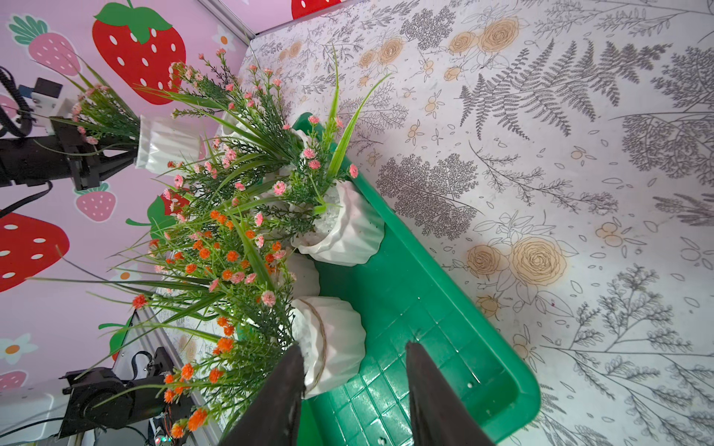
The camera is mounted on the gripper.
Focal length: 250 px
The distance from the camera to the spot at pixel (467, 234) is 25.3 cm.
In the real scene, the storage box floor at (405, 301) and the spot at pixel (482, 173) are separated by 14.9 cm, point to point.
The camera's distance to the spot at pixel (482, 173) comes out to 25.9 cm.
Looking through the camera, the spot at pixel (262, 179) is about 32.9 cm away.
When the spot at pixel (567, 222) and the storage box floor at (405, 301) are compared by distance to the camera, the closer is the spot at pixel (567, 222).
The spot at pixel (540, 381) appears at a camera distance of 19.6 cm.
